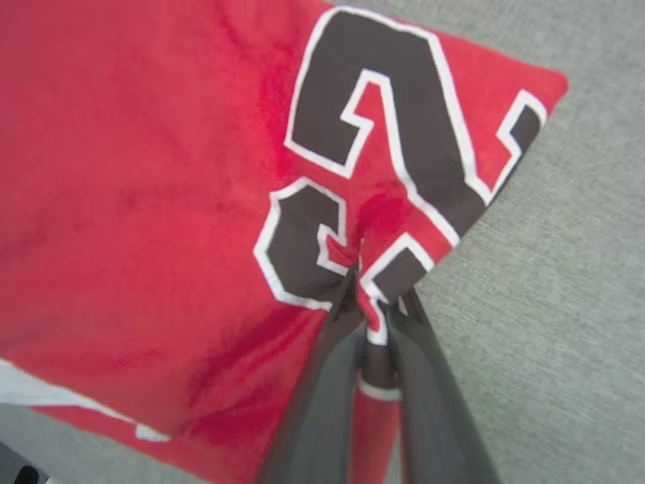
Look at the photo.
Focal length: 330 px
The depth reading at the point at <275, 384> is 10.9cm.
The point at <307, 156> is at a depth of 10.3cm.
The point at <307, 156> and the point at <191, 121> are 4.5cm apart.
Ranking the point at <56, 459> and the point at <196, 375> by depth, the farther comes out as the point at <56, 459>.
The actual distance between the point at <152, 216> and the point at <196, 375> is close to 5.5cm.
